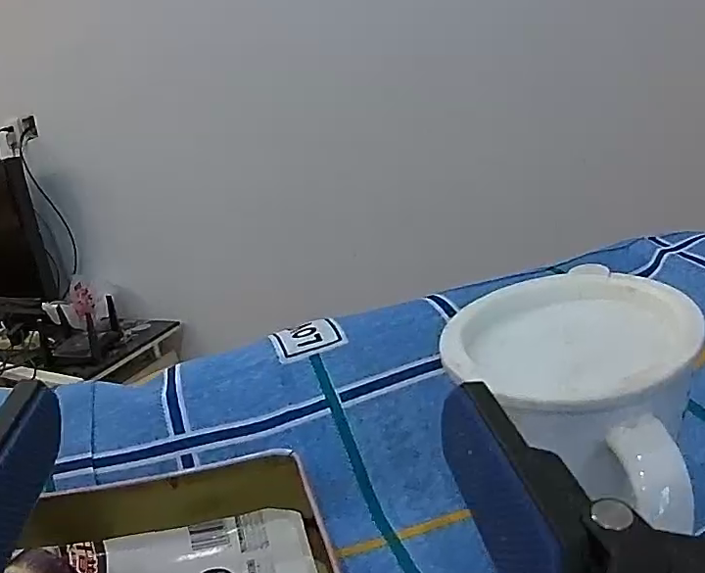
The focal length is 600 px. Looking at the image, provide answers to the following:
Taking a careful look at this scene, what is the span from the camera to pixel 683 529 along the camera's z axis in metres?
0.15

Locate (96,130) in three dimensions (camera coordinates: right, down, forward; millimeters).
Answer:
(-698, -425, 1508)

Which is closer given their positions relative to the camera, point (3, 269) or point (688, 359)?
point (688, 359)

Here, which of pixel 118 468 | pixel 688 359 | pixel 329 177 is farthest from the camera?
pixel 329 177

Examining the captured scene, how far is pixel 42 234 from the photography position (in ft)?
5.60

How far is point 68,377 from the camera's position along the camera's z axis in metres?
1.32

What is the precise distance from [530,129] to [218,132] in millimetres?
714

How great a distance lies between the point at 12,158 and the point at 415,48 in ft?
3.94

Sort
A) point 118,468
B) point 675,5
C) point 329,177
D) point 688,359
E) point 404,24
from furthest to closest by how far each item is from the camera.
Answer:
point 329,177, point 404,24, point 675,5, point 118,468, point 688,359

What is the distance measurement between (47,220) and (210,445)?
1.67 m

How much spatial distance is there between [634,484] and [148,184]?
1506 mm

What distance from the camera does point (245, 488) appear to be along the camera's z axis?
0.867 feet

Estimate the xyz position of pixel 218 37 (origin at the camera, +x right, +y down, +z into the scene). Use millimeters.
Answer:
(-294, -567, 1266)

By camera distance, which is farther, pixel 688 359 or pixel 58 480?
pixel 58 480

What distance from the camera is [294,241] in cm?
137.8

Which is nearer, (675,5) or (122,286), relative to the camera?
(675,5)

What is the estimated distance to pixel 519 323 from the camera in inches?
9.27

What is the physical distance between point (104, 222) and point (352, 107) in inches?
33.09

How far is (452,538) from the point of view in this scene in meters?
0.25

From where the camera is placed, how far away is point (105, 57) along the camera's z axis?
4.637ft

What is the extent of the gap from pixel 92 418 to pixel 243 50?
1.13 meters

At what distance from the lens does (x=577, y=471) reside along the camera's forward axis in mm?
183

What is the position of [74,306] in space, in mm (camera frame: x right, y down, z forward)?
(-767, 65, 1552)
